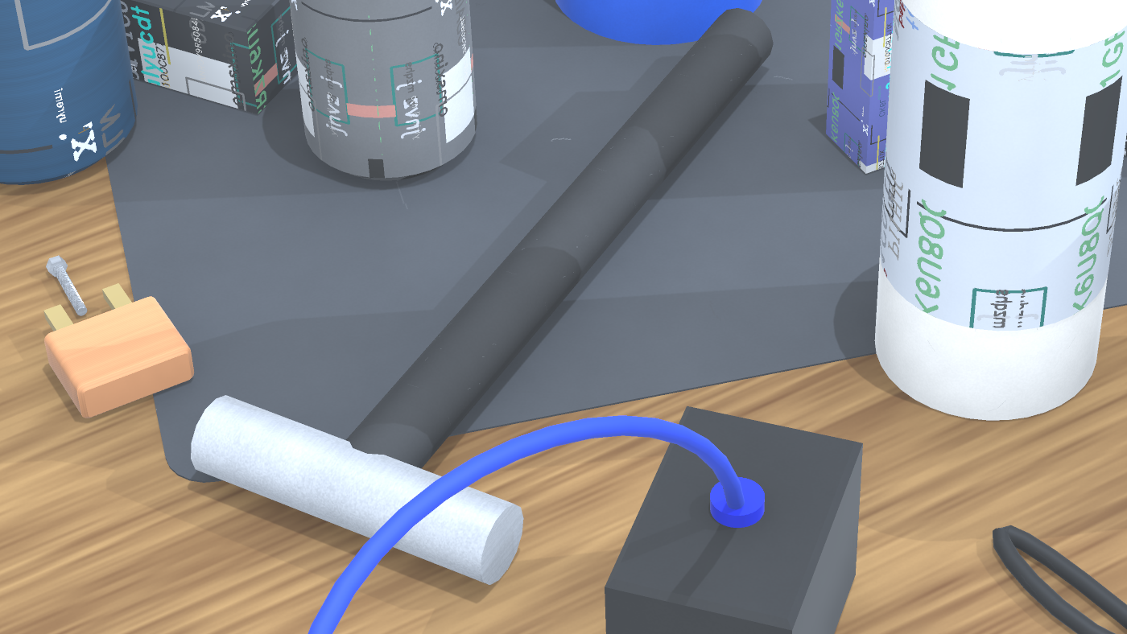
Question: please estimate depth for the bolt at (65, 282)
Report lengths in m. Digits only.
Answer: 0.968

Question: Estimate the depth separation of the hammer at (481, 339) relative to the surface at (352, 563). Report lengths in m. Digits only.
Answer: 0.297

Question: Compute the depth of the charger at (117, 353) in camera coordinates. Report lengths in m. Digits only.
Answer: 0.921

